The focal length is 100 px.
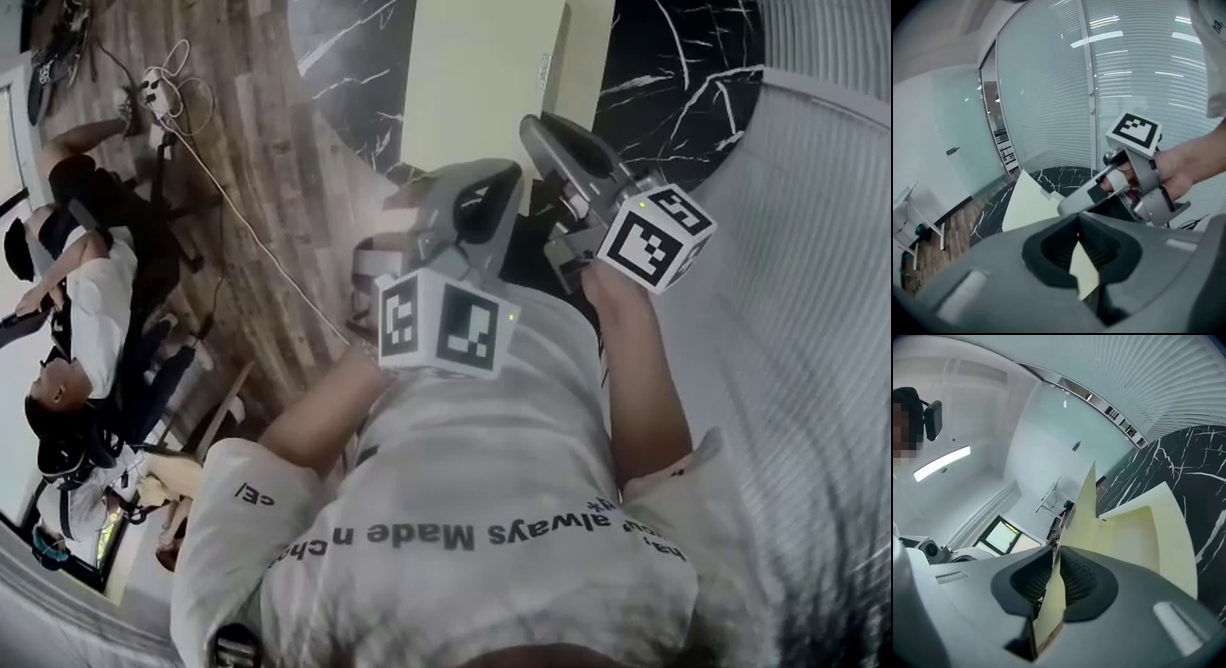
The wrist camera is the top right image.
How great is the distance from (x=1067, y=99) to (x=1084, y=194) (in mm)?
610

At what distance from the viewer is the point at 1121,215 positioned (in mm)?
124

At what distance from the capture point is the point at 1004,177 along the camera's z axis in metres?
2.069

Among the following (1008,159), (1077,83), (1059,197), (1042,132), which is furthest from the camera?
(1008,159)

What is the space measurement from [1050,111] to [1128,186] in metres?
0.705

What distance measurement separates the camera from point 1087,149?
2.035 ft

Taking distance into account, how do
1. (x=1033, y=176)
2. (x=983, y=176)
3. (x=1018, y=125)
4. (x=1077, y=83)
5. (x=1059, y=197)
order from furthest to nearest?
1. (x=983, y=176)
2. (x=1018, y=125)
3. (x=1033, y=176)
4. (x=1077, y=83)
5. (x=1059, y=197)

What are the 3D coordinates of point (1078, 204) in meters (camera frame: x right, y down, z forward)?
(0.022, 0.045, 0.113)

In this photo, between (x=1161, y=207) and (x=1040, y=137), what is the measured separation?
2.863 ft

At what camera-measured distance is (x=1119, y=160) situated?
0.106m

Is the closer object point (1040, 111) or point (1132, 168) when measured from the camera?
point (1132, 168)

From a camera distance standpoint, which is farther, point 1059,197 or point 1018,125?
point 1018,125

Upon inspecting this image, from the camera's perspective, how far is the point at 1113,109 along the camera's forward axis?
0.408m

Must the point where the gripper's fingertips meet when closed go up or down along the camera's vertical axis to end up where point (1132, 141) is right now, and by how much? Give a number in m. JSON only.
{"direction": "up", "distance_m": 0.083}

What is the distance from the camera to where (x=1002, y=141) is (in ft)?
6.967

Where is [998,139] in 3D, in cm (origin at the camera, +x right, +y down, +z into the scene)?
(-141.4, -61.1, 209.4)

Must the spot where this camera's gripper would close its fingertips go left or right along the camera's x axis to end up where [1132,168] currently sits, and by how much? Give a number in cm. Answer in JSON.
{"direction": "right", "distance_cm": 6.2}

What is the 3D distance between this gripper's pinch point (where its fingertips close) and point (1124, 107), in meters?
0.518

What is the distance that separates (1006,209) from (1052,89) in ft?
2.485

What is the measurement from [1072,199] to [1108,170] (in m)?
0.056

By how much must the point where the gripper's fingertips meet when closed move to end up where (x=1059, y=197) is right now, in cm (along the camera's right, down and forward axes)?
(-2.6, 7.6, 28.1)

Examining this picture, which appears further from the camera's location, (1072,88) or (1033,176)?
(1033,176)

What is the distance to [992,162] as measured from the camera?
180.9cm

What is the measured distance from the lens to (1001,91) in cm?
89.6

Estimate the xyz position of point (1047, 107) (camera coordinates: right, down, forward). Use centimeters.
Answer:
(-9.5, -42.6, 64.6)

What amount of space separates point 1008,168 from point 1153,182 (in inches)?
101.85

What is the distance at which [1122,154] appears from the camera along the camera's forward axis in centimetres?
10.3
